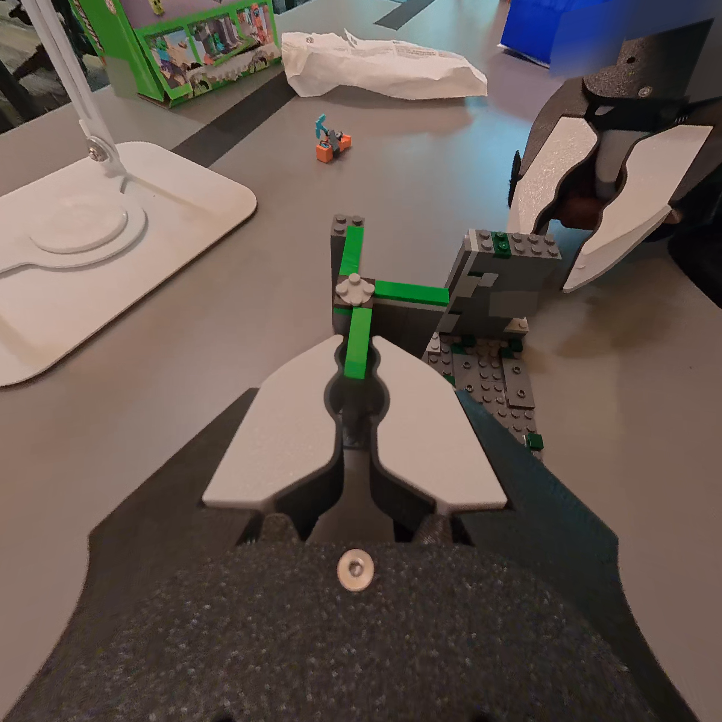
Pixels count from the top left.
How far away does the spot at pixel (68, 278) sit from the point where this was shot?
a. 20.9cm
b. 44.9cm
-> a
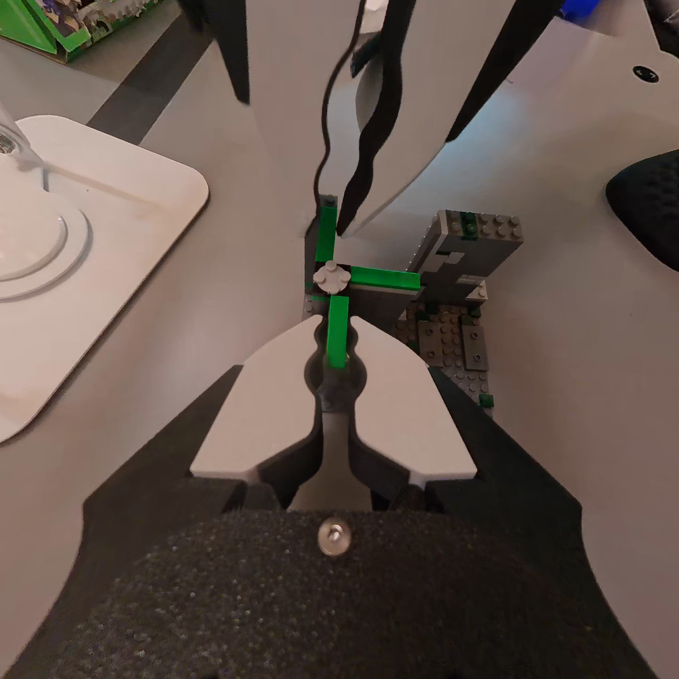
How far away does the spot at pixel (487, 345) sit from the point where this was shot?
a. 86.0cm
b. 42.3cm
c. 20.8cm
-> c
